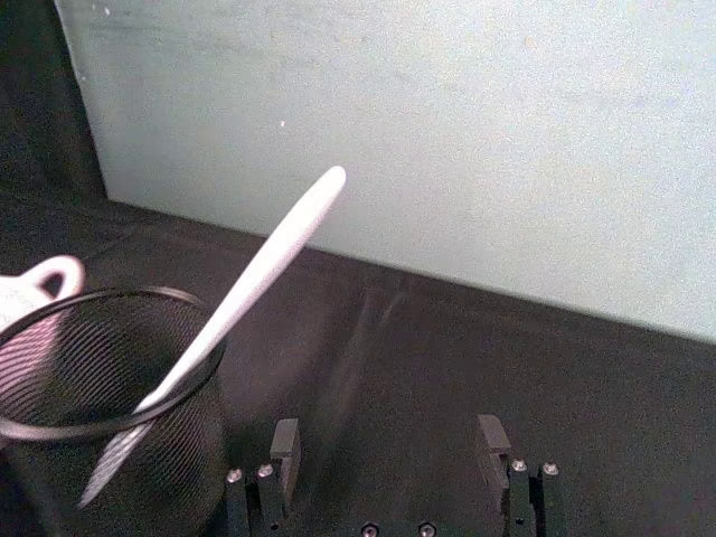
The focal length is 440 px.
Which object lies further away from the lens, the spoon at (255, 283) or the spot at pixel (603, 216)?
the spot at pixel (603, 216)
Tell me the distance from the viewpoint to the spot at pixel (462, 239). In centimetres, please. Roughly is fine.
about 74 centimetres
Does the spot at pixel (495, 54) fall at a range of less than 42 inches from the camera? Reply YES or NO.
YES
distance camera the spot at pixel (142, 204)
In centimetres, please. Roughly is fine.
about 93 centimetres
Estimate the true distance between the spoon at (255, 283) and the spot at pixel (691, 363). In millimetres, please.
about 366 millimetres
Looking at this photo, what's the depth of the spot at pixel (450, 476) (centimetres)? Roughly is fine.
about 27 centimetres
